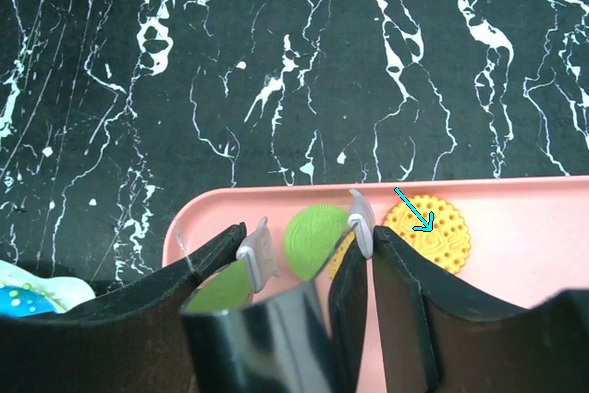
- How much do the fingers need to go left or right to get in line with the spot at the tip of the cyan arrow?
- 6.3 centimetres to the right
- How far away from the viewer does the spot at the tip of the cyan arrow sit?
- 21.2 centimetres
